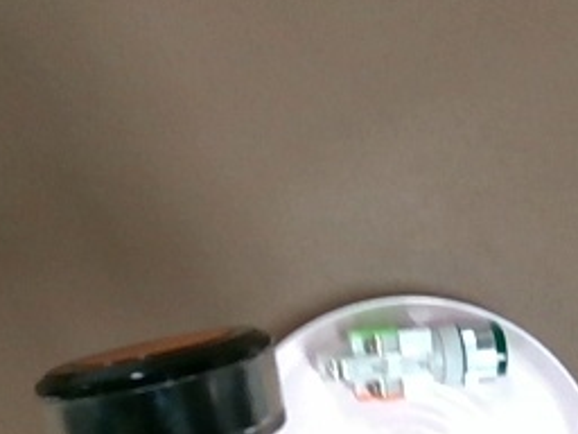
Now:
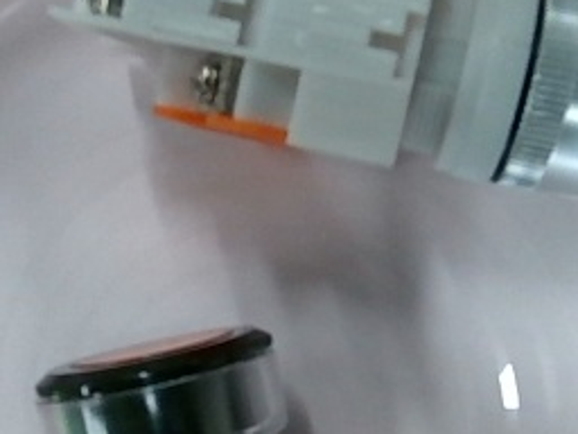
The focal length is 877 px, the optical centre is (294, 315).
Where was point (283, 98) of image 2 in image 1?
[399, 388]
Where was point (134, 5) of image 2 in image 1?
[350, 376]
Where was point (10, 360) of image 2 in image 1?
out of view
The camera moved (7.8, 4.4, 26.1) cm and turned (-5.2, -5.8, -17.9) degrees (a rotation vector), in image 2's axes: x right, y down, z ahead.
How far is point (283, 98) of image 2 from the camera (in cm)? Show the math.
In image 1: (399, 388)
Lens distortion: small
With the camera's turn undone = (399, 388) rotated by (5.2, 5.8, 17.9) degrees = (473, 353)
Shift in y = 353 − 98 = 255 px
Pixels from centre = 353 − 315 = 38 px
Depth = (focal length × move down − pixels from centre × move ahead) ÷ shift = (877 × 4.4 − 38 × 26.1) ÷ 255 = (3858.8 − 991.8) ÷ 255 = 2867 ÷ 255 = 11.2 cm
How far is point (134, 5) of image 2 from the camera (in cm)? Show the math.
In image 1: (350, 376)
Lens distortion: small
With the camera's turn undone = (350, 376) rotated by (5.2, 5.8, 17.9) degrees = (429, 326)
Shift in y = 326 − 5 = 321 px
Pixels from centre = 326 − 315 = 11 px
Depth = (focal length × move down − pixels from centre × move ahead) ÷ shift = (877 × 4.4 − 11 × 26.1) ÷ 321 = (3858.8 − 287.1) ÷ 321 = 3571.7 ÷ 321 = 11.1 cm
